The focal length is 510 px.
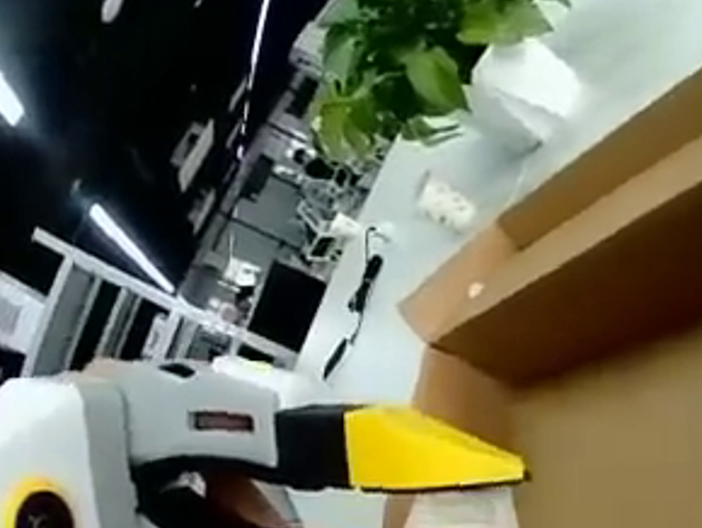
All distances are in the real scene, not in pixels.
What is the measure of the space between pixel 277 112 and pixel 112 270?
181.25 inches

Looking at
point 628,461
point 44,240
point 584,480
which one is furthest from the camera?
point 44,240

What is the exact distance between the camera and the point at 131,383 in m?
0.155

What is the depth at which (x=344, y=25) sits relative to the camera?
47.7cm

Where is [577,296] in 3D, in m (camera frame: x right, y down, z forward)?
(0.129, 0.018, 0.270)

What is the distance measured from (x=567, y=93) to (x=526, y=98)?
2.36 inches

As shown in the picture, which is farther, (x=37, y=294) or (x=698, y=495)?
(x=37, y=294)

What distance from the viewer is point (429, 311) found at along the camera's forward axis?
0.404 metres

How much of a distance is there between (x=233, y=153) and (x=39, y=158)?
326.2cm

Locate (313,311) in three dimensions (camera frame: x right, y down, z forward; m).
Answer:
(-0.204, 0.252, 2.747)

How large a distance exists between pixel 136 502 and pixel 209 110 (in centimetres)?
577.5

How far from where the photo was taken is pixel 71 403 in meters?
0.134

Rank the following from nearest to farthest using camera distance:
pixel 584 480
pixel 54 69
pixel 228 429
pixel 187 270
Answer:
1. pixel 228 429
2. pixel 584 480
3. pixel 54 69
4. pixel 187 270

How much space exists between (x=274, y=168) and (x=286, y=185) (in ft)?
0.905

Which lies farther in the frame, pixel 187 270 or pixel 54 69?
pixel 187 270

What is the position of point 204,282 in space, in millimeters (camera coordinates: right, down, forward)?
(-1781, 194, 6002)

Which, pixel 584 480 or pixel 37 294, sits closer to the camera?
pixel 584 480

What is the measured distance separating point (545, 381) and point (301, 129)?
20.659ft

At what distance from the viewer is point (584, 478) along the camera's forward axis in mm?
270

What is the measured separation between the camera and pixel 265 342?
2.157 meters

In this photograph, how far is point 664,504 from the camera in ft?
0.668

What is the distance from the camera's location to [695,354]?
0.760 feet

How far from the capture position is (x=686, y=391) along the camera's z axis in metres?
0.227
